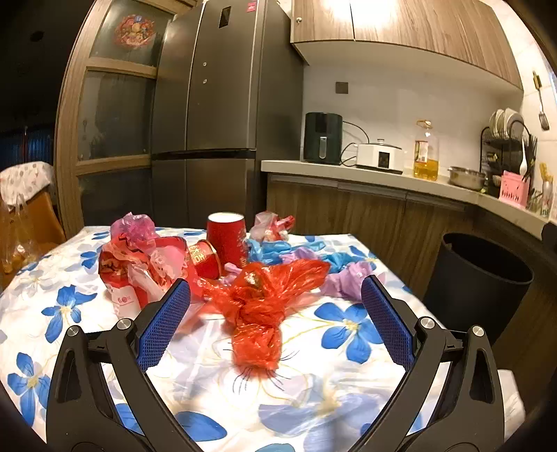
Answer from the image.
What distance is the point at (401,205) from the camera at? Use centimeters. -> 73.8
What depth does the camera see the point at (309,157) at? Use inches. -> 44.3
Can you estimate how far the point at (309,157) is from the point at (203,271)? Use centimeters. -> 102.5
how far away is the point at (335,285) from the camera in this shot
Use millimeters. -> 261
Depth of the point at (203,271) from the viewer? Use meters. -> 0.224
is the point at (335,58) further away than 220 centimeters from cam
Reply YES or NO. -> NO.
